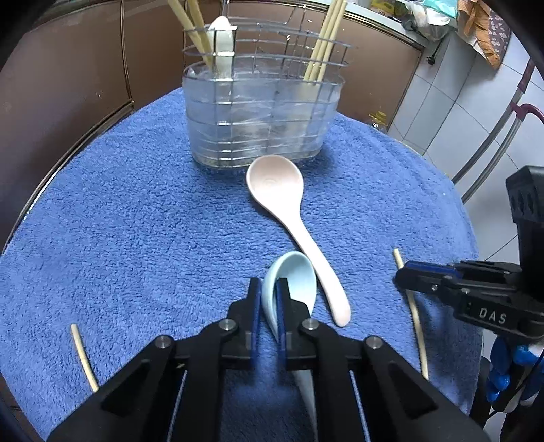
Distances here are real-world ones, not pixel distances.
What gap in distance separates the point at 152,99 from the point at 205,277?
61.5 centimetres

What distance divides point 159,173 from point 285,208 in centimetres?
13.2

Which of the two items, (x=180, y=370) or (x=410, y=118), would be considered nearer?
(x=180, y=370)

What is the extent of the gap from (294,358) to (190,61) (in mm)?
888

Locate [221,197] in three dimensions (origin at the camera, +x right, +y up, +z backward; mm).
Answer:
(-42, 28, -180)

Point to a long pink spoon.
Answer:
[289,217]

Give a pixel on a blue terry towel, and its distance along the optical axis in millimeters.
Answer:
(135, 221), 154 millimeters

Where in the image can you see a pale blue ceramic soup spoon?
(292, 282)

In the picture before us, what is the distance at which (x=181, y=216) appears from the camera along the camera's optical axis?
0.16m

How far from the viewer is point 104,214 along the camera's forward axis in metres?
0.15

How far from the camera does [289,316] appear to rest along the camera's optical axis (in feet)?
0.28

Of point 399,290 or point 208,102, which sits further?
point 399,290

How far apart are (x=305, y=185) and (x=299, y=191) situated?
30 mm

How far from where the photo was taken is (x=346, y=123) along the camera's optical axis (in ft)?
0.98

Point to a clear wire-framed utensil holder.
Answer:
(261,112)

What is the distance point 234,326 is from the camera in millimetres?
78

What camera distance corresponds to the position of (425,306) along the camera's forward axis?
145 millimetres

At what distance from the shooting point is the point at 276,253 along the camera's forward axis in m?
0.16

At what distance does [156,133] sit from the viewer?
0.23 m

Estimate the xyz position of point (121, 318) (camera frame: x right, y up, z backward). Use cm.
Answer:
(-10.4, -6.3, -11.0)
